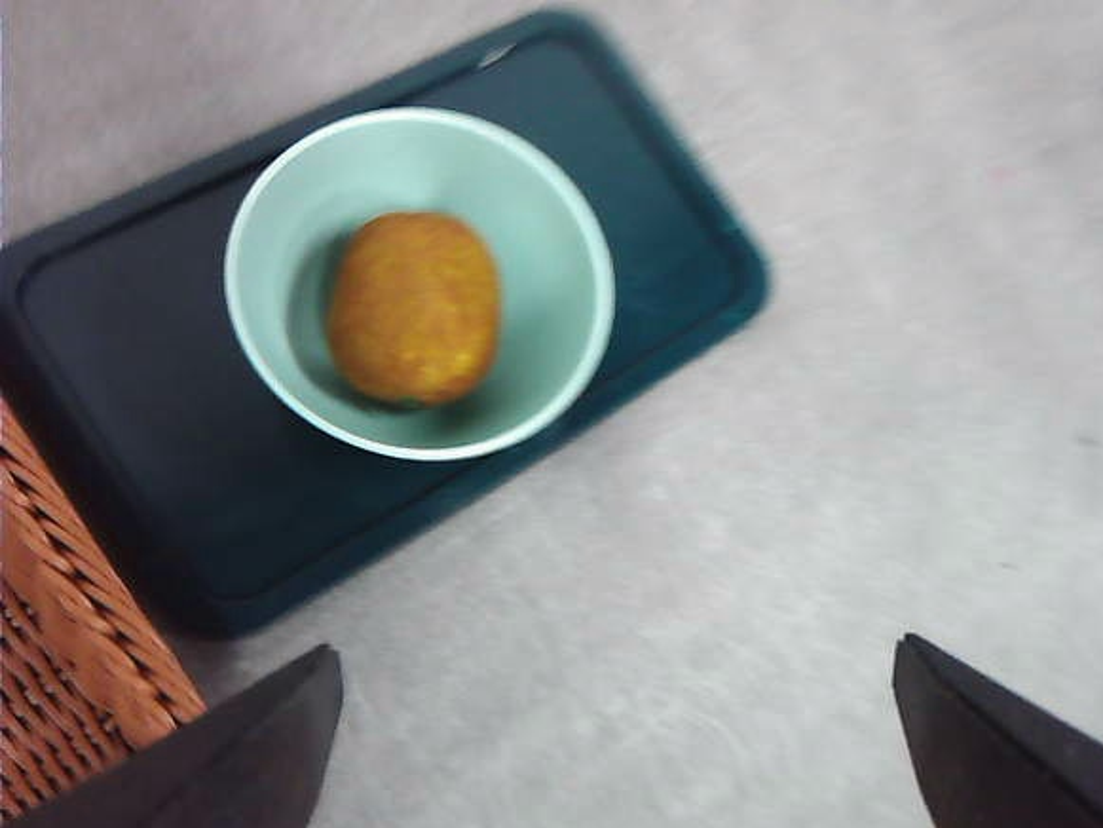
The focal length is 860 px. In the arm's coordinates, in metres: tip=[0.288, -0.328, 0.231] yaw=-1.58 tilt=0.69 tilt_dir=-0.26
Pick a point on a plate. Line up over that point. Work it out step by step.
Plate: at (114, 380)
Where the gripper would land: (515, 702)
Gap right in the image ≈ -0.144 m
Gap up in the image ≈ 0.110 m
Image right, in the arm's axes = (cos(yaw), sin(yaw)) = (cos(-1.58), sin(-1.58)) = (-0.009, -1.000)
Image up, in the arm's axes = (-sin(yaw), cos(yaw)) = (1.000, -0.009)
Move = gap right × image right + gap up × image up = -0.144 × (-0.009, -1.000) + 0.110 × (1.000, -0.009) = (0.111, 0.143) m
Goal = tip + move = (0.288, -0.328) + (0.111, 0.143) = (0.399, -0.185) m
Length of the move = √(0.111² + 0.143²) = 0.181 m
Lined up to begin with (within 0.02 m)? 0.181 ≥ 0.02, so no
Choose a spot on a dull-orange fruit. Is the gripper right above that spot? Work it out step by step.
Dull-orange fruit: at (414, 310)
Where the gripper would land: (515, 702)
Gap right in the image ≈ -0.042 m
Gap up in the image ≈ 0.126 m
Image right, in the arm's axes = (cos(yaw), sin(yaw)) = (cos(-1.58), sin(-1.58)) = (-0.009, -1.000)
Image up, in the arm's axes = (-sin(yaw), cos(yaw)) = (1.000, -0.009)
Move = gap right × image right + gap up × image up = -0.042 × (-0.009, -1.000) + 0.126 × (1.000, -0.009) = (0.126, 0.041) m
Goal = tip + move = (0.288, -0.328) + (0.126, 0.041) = (0.414, -0.287) m
Length of the move = √(0.126² + 0.041²) = 0.133 m
Lined up (within 0.02 m)? 0.133 ≥ 0.02, so no
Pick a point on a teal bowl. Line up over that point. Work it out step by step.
Teal bowl: at (547, 245)
Where the gripper would land: (515, 702)
Gap right in the image ≈ 0.004 m
Gap up in the image ≈ 0.160 m
Image right, in the arm's axes = (cos(yaw), sin(yaw)) = (cos(-1.58), sin(-1.58)) = (-0.009, -1.000)
Image up, in the arm's axes = (-sin(yaw), cos(yaw)) = (1.000, -0.009)
Move = gap right × image right + gap up × image up = 0.004 × (-0.009, -1.000) + 0.160 × (1.000, -0.009) = (0.160, -0.005) m
Goal = tip + move = (0.288, -0.328) + (0.160, -0.005) = (0.448, -0.333) m
Length of the move = √(0.160² + (-0.005)²) = 0.160 m
Lined up to begin with (within 0.02 m)? 0.160 ≥ 0.02, so no
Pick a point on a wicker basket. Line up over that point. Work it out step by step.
Wicker basket: at (57, 648)
Where the gripper would land: (515, 702)
Gap right in the image ≈ -0.145 m
Gap up in the image ≈ 0.017 m
Image right, in the arm's axes = (cos(yaw), sin(yaw)) = (cos(-1.58), sin(-1.58)) = (-0.009, -1.000)
Image up, in the arm's axes = (-sin(yaw), cos(yaw)) = (1.000, -0.009)
Move = gap right × image right + gap up × image up = -0.145 × (-0.009, -1.000) + 0.017 × (1.000, -0.009) = (0.018, 0.145) m
Goal = tip + move = (0.288, -0.328) + (0.018, 0.145) = (0.306, -0.183) m
Length of the move = √(0.018² + 0.145²) = 0.146 m
Lined up to begin with (within 0.02 m)? 0.146 ≥ 0.02, so no
